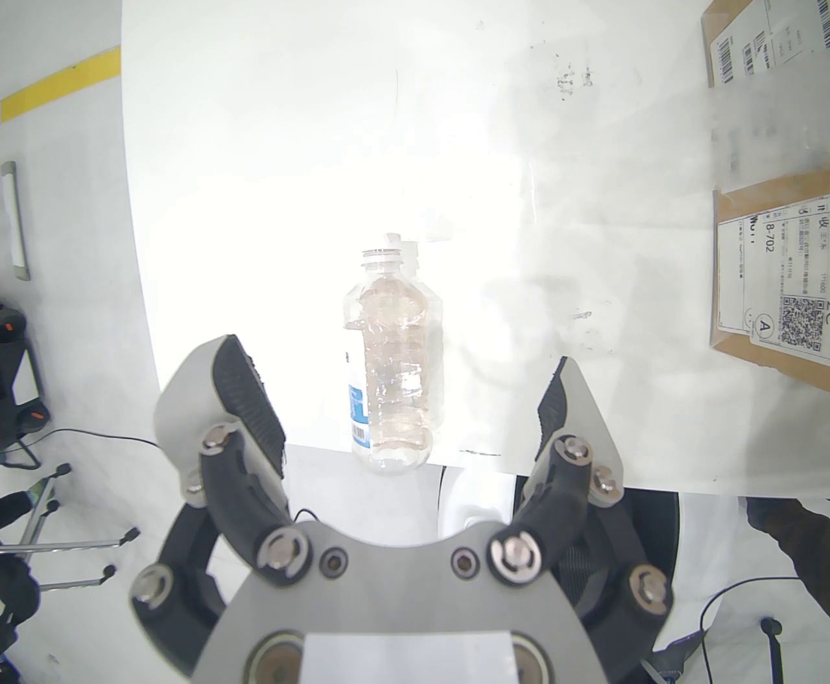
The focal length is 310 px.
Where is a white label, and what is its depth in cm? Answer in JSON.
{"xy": [355, 352], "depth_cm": 22.1}
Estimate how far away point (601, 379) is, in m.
0.25
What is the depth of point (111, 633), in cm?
169.9
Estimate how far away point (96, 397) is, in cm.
123.6
